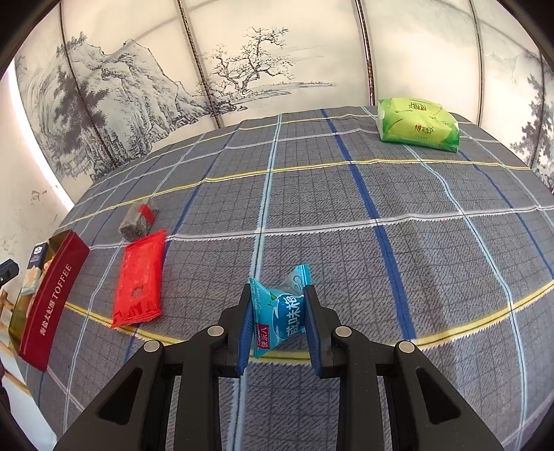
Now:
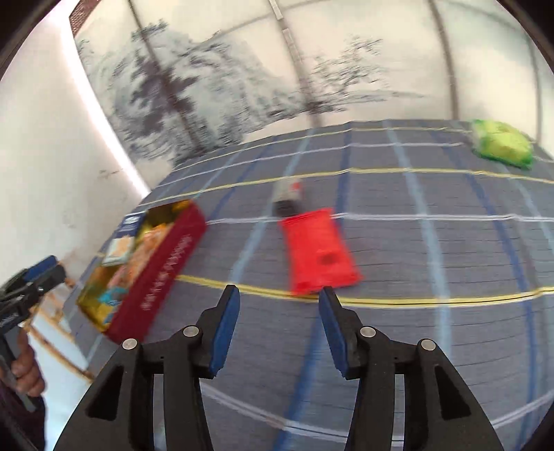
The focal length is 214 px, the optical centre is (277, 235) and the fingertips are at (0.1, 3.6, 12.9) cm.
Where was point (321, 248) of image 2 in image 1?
[137, 279]
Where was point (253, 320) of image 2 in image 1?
[95, 346]
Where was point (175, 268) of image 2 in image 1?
[59, 296]
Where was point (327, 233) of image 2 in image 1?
[147, 262]
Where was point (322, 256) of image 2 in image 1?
[136, 288]
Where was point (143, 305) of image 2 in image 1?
[41, 330]
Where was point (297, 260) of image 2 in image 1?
[120, 291]
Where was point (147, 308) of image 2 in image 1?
[44, 333]
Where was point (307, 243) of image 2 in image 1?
[132, 272]
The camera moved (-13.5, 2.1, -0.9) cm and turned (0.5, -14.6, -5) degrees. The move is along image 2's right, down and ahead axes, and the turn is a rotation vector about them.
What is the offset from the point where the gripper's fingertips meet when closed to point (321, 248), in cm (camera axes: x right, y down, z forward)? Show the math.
Match in image 1: (137, 279)
Lens distortion: too large to triangulate
Depth ~ 20.8 cm
Right of the camera = (x - centre x) * depth / focal length = (321 - 277) * 20.8 / 214 = 4.3 cm
Down from the camera = (y - centre y) * depth / focal length = (248 - 235) * 20.8 / 214 = 1.3 cm
From the fingertips = (right, down, depth) - fingertips = (4.3, 1.3, 20.8) - (0.1, 3.6, 12.9) = (4.2, -2.3, 7.9) cm
Would closing now pinch that exact spot? no
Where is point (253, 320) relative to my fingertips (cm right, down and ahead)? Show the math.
Match in image 1: (95, 346)
Lens distortion: too large to triangulate
Depth ~ 18.7 cm
Right of the camera ~ -2.3 cm
Down from the camera ~ 7.9 cm
From the fingertips = (right, down, depth) - fingertips = (-2.3, 7.9, 18.7) - (0.1, 3.6, 12.9) = (-2.4, 4.3, 5.8) cm
Would closing now pinch that exact spot? no
